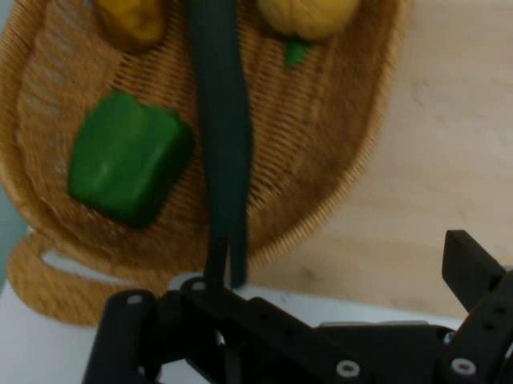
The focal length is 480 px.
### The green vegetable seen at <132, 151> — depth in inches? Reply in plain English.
Seen from the camera, the green vegetable seen at <132, 151> lies at a depth of 12.3 in.

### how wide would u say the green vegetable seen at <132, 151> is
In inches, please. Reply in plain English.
The true width of the green vegetable seen at <132, 151> is 2.9 in.

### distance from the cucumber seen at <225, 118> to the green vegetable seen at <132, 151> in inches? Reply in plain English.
The real-world distance between the cucumber seen at <225, 118> and the green vegetable seen at <132, 151> is approximately 2.6 in.

